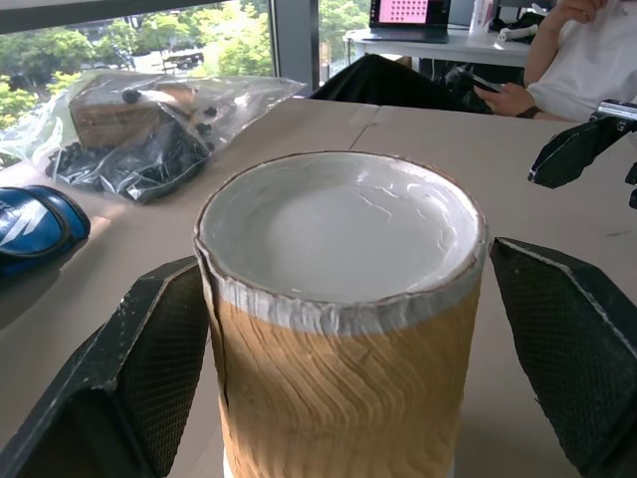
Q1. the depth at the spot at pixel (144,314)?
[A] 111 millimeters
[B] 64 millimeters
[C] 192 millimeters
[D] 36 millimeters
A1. [B]

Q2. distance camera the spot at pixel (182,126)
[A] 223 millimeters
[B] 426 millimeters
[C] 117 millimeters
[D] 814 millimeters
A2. [B]

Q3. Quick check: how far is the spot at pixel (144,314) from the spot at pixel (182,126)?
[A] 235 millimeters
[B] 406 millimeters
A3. [B]

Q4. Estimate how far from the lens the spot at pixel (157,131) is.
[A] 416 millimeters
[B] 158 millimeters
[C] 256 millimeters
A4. [A]

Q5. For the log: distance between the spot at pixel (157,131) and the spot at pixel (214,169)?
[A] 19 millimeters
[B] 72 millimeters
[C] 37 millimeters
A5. [B]

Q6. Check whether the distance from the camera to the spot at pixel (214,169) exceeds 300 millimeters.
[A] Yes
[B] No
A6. [A]

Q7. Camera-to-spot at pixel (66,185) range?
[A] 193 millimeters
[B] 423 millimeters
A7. [B]

